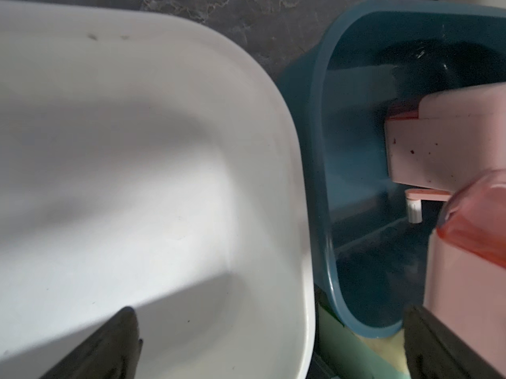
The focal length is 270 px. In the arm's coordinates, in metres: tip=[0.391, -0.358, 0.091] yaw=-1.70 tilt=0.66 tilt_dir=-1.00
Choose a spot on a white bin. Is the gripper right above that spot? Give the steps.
White bin: pixel (92, 183)
Going straight down, the gripper lands at: (204, 257)
Gap right in the picture ≈ -0.054 m
Gap up in the picture ≈ 0.044 m
Picture right, in the arm's axes = (cos(yaw), sin(yaw)) = (cos(-1.70), sin(-1.70)) = (-0.129, -0.992)
Picture up, in the arm's axes = (-sin(yaw), cos(yaw)) = (0.992, -0.129)
Move = gap right * picture right + gap up * picture up = -0.054 * (-0.129, -0.992) + 0.044 * (0.992, -0.129) = (0.051, 0.048) m
New position = tip + move = (0.391, -0.358) + (0.051, 0.048) = (0.442, -0.310) m
Length of the move = sqrt(0.051^2 + 0.048^2) = 0.070 m
Lined up (within 0.02 m)? 0.070 >= 0.02, so no
